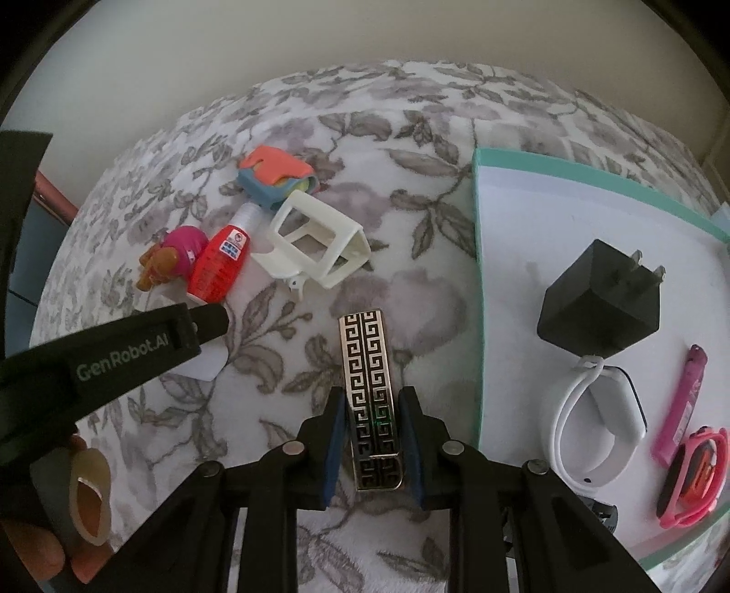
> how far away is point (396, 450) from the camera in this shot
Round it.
11cm
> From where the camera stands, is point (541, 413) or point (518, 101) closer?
point (541, 413)
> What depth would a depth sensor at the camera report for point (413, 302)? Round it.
14cm
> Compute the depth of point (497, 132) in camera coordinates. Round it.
16cm
